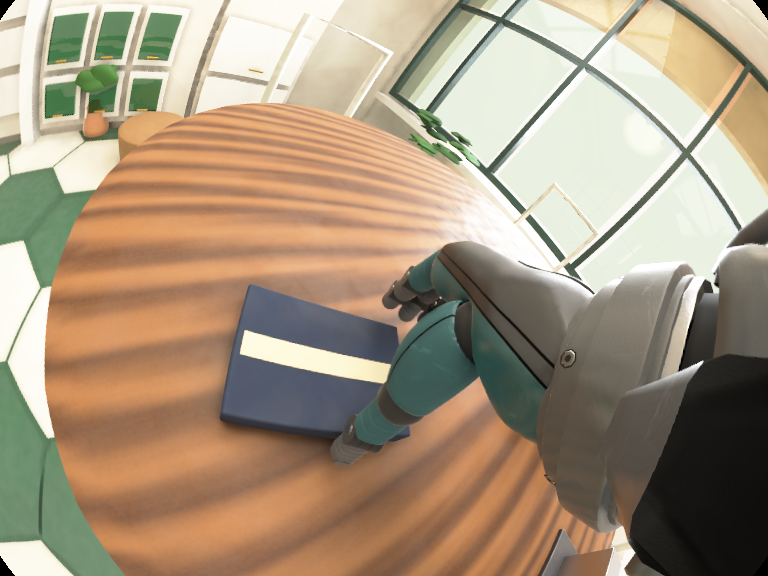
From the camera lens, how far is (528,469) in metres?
0.23

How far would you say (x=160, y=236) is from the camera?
16.8 centimetres

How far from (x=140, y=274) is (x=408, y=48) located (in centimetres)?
368.5

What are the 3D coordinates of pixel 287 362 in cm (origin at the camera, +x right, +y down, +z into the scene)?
(-5.7, 4.4, 15.7)

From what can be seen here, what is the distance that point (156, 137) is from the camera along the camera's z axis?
224mm

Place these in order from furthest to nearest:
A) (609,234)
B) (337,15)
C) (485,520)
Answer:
(337,15)
(609,234)
(485,520)

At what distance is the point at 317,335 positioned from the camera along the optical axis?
18.1 cm

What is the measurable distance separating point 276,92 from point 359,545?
213.3cm

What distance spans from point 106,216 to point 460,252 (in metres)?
0.26

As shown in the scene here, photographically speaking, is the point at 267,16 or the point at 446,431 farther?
the point at 267,16

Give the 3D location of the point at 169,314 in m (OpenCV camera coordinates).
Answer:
(-0.138, 0.017, 0.144)

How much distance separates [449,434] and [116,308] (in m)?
0.26

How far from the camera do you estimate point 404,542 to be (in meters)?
0.13

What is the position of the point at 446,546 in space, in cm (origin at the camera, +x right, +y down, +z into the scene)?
(4.5, 18.5, 13.9)

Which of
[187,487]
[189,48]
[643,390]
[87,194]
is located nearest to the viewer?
[643,390]

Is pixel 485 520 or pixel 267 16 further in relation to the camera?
pixel 267 16

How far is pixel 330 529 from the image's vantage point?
0.12m

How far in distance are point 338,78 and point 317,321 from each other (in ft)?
10.88

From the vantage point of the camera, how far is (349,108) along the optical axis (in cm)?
97.6

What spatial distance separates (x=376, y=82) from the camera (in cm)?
276.5

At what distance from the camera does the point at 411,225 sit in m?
0.40

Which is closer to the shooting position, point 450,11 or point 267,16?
point 267,16

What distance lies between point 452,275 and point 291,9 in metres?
1.98
